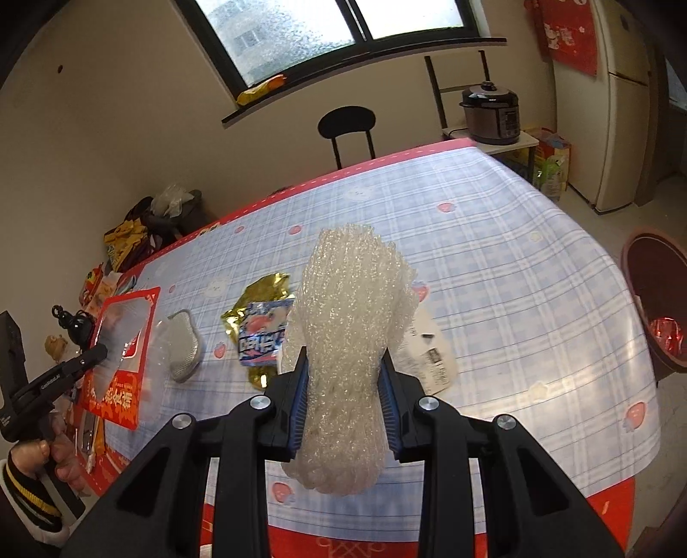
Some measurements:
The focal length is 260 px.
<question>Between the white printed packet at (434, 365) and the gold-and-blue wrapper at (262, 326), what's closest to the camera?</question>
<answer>Pretty sure it's the white printed packet.</answer>
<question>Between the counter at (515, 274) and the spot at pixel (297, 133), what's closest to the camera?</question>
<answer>Pretty sure it's the counter at (515, 274).</answer>
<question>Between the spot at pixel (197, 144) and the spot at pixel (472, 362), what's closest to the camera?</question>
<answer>Pretty sure it's the spot at pixel (472, 362).</answer>
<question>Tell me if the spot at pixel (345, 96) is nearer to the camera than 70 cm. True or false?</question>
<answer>False.</answer>
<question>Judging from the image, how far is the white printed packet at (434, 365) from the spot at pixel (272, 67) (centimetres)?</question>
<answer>146.4 cm or so.</answer>
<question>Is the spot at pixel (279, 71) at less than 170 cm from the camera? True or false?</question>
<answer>True.</answer>
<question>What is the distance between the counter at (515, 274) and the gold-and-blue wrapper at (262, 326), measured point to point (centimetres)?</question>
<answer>About 31.4 cm, straight-line.</answer>
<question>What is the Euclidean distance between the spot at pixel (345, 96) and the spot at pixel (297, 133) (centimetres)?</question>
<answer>30.9 cm or so.</answer>
